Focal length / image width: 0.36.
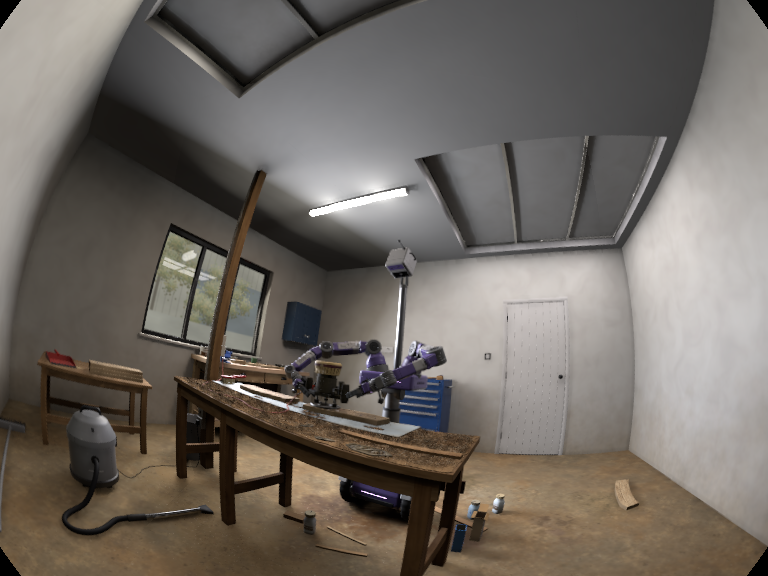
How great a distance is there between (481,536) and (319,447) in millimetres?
1279

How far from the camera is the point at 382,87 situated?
146.6cm

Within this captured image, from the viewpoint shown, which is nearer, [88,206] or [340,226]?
[88,206]

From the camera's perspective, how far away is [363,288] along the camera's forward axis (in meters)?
4.62

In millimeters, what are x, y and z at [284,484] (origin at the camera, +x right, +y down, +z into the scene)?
(-646, 1275, 1420)

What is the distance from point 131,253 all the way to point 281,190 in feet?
5.91

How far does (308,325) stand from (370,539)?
11.186 feet

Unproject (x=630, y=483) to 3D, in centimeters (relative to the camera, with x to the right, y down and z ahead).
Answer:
(214.9, 170.5, 130.5)

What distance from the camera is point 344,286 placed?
4819mm

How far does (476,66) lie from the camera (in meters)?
1.22

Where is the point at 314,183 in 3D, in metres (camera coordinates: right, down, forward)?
(-0.682, -1.025, 2.551)

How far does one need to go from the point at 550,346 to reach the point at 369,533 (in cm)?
296.0

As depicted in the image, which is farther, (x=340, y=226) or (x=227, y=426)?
(x=340, y=226)

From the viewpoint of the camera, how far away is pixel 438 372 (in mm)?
3644

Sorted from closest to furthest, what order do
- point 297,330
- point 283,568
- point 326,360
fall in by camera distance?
point 283,568 → point 297,330 → point 326,360

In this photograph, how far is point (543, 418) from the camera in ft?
9.25

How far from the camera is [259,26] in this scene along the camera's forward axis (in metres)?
1.05

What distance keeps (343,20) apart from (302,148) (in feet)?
3.79

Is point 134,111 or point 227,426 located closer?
point 227,426

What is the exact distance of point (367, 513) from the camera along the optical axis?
57.78 inches

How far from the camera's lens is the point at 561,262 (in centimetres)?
326.7

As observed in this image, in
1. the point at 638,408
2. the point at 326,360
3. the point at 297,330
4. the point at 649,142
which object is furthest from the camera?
the point at 326,360

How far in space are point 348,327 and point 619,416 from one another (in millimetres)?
4246
